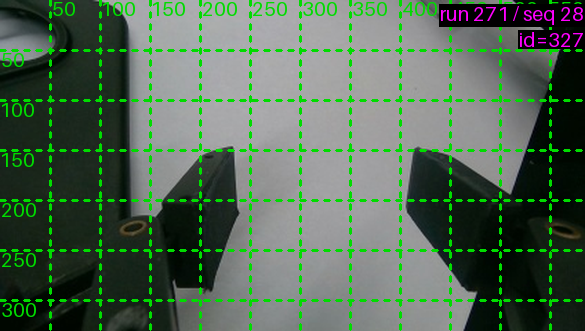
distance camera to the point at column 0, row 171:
106 mm.
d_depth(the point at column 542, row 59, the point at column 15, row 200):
292 mm.
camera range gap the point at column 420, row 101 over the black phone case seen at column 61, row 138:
128 mm.
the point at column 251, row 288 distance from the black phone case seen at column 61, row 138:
100 mm.
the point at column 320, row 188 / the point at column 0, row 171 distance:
136 mm.
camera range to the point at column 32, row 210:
104 mm.
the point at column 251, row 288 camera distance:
133 mm.
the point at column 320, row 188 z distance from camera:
170 mm.
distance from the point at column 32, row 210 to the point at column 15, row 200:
6 mm.
